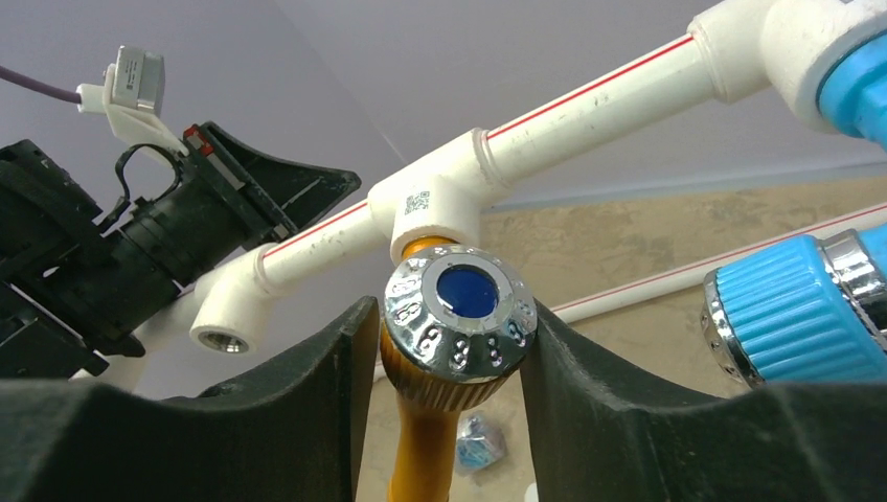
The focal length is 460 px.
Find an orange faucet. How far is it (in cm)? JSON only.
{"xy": [424, 460], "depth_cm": 13.2}
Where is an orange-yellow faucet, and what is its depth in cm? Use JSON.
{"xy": [455, 346], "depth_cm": 10.2}
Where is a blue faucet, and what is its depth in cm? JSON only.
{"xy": [799, 319], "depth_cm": 9.8}
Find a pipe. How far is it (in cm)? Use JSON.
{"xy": [586, 110], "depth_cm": 17.2}
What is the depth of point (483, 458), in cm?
51.3
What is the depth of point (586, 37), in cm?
52.0
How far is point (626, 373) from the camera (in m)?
0.084
